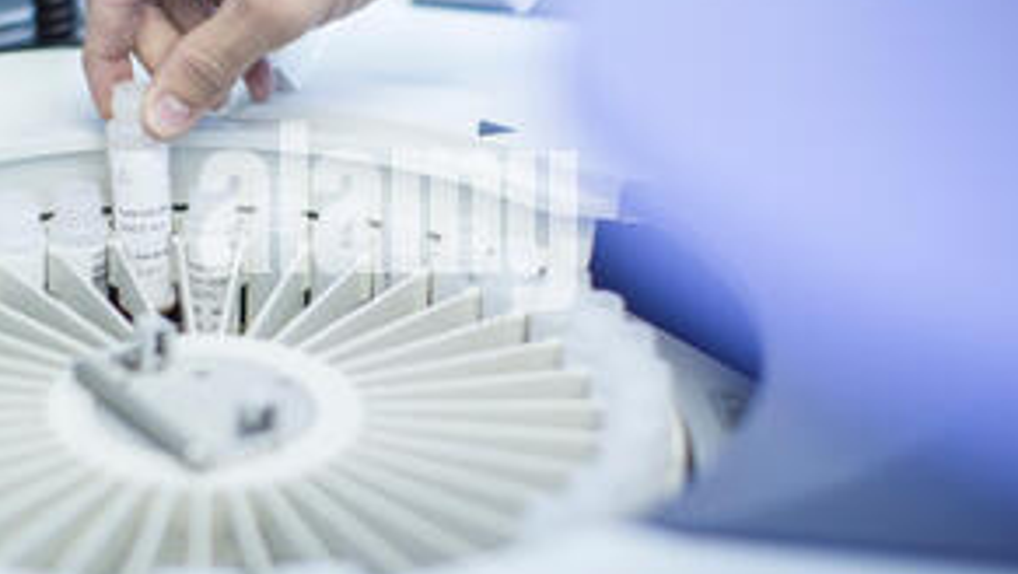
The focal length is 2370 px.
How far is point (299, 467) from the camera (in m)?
0.64
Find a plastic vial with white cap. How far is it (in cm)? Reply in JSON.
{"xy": [141, 197], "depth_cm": 73.9}
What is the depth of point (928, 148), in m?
0.68
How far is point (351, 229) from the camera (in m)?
0.76
